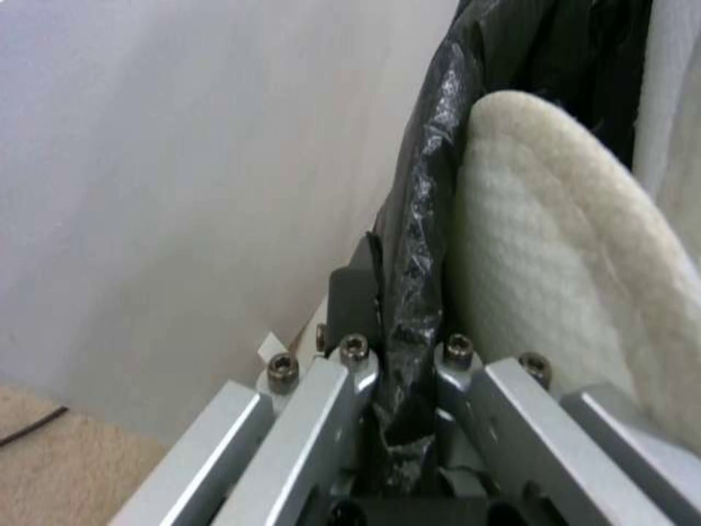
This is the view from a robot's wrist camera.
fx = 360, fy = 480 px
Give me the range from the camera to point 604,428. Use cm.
7.4 centimetres
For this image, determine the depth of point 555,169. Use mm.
95 millimetres
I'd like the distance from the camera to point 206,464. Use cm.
6.8 centimetres
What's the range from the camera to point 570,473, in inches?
2.5 inches
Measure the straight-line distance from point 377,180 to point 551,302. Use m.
0.366 metres
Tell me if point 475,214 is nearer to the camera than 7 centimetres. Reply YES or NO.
NO
